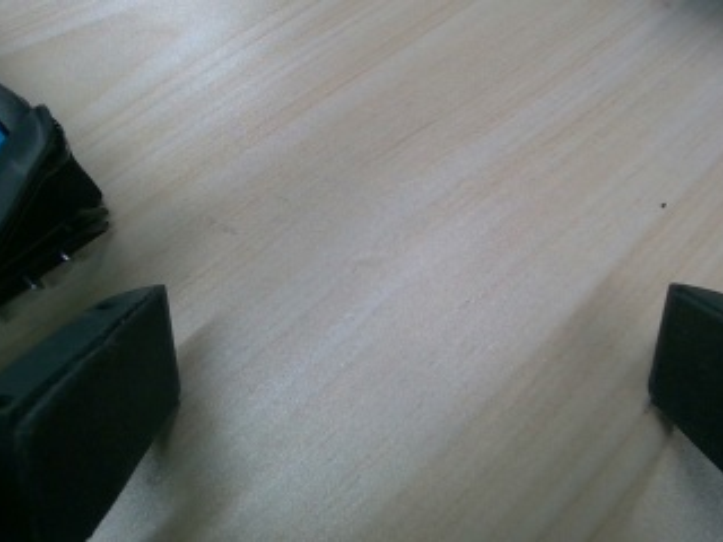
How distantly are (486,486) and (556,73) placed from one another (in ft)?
0.360

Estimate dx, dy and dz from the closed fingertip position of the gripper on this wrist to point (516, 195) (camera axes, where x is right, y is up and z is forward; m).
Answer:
(0.027, 0.026, 0.004)

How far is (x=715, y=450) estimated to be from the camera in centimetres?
7.4

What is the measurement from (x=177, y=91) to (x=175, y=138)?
0.67 inches

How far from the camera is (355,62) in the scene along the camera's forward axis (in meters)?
0.138

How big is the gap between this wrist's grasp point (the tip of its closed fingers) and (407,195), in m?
0.026

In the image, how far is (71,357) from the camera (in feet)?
0.202

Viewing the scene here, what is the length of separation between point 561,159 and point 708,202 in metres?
0.036

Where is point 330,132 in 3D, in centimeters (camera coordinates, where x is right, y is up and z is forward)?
(-0.8, 3.6, 12.6)

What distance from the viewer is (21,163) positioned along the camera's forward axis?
0.261 ft

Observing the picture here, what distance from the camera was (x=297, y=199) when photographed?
0.117 metres

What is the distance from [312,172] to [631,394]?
8.5cm

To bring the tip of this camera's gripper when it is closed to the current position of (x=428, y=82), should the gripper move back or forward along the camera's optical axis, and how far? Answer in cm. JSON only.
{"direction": "forward", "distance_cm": 2.1}

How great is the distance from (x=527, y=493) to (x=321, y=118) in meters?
0.098

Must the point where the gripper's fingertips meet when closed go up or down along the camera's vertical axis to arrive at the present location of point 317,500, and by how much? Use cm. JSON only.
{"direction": "down", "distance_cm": 3.4}

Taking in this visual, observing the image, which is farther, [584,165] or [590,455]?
[584,165]

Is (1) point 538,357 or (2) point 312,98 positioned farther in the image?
(2) point 312,98

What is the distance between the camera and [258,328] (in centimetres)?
10.3

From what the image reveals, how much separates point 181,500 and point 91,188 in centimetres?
7.0

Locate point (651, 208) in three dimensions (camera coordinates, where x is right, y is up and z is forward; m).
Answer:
(0.069, 0.015, 0.115)

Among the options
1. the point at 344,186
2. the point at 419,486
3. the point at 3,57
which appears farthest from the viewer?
the point at 3,57

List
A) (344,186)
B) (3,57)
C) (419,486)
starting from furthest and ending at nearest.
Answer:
(3,57) → (344,186) → (419,486)

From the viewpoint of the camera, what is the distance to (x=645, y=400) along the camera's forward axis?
96 millimetres

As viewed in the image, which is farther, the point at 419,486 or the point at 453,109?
the point at 453,109

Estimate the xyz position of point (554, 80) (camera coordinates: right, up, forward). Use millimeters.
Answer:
(53, 53, 134)

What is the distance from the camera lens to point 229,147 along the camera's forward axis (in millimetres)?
124

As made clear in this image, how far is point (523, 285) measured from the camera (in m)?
0.106
